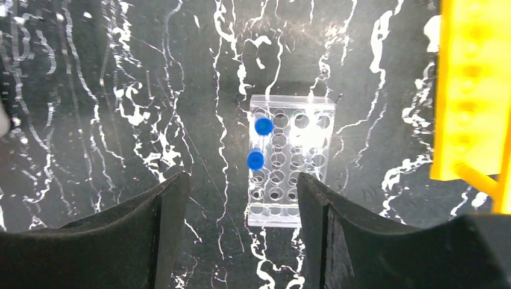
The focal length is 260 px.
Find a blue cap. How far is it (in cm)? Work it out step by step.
Position in the image: (256, 158)
Opposite edges: (255, 149), (255, 170)
Span in the image = 170 - 149 = 21 px
Actual span: about 1.6 cm
Depth = focal length * actual span / span in the image = 260 * 1.6 / 21 = 19.8 cm
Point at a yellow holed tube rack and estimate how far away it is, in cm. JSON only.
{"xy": [472, 102], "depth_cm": 24.1}
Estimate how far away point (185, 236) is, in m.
0.330
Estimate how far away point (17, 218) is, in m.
0.331
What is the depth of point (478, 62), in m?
0.228
